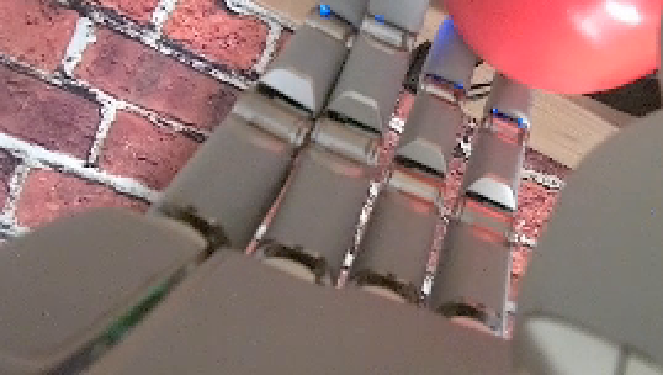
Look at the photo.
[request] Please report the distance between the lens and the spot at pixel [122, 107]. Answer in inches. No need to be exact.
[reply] Roughly 23 inches from the viewpoint.
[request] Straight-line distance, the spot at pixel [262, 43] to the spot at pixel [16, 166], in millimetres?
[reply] I'd say 244 millimetres.
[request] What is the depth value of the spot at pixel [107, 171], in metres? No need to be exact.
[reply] 0.59 metres from the camera.
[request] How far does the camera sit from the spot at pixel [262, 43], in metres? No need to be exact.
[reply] Looks like 0.59 metres.
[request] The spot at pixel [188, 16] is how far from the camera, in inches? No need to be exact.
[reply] 23 inches or so.
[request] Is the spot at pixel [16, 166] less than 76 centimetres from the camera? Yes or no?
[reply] Yes
